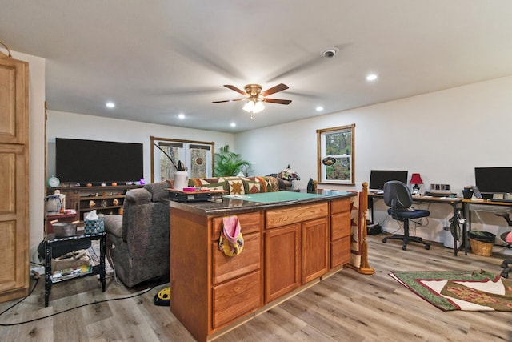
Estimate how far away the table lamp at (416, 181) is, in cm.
407.4
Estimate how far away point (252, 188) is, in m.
3.152
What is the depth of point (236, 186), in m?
2.980
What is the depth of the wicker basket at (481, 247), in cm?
329.3
